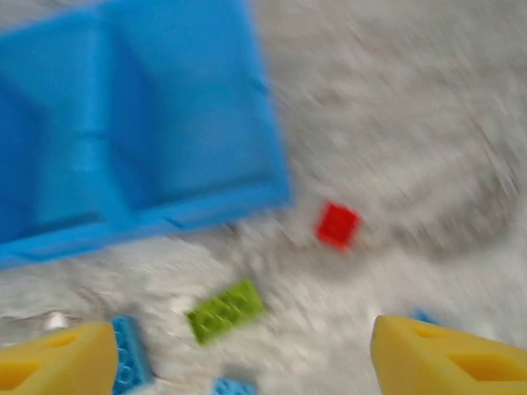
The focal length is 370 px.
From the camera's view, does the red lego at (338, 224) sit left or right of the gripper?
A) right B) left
A

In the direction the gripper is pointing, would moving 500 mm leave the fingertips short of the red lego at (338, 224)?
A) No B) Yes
A

